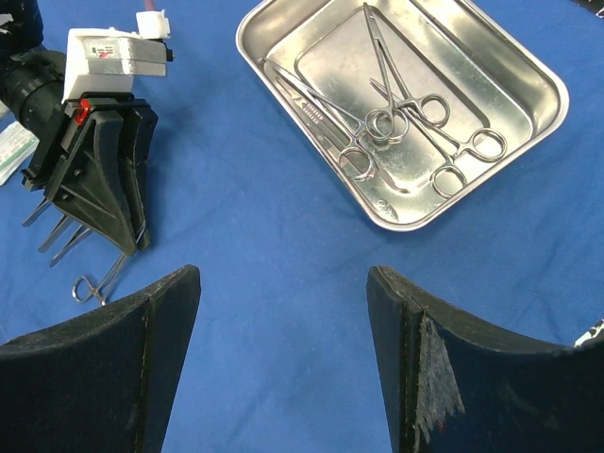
| pixel column 142, row 317 distance from viewpoint | 9.5 centimetres |
| farthest of pixel column 207, row 102 and pixel column 420, row 215 | Pixel column 207, row 102 |
| pixel column 307, row 184 observed depth | 32.6 centimetres |
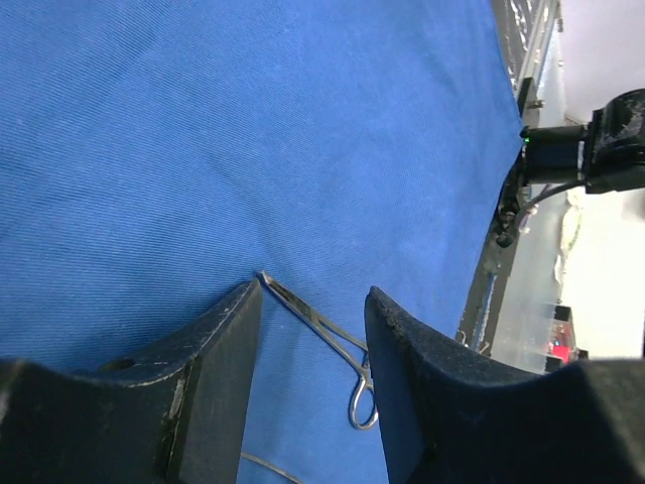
| pixel column 340, row 214 distance from viewpoint | 18.6 centimetres |
| farthest of pixel column 168, row 225 and pixel column 594, row 289 | Pixel column 594, row 289 |
| pixel column 84, row 328 observed depth | 10.3 centimetres |
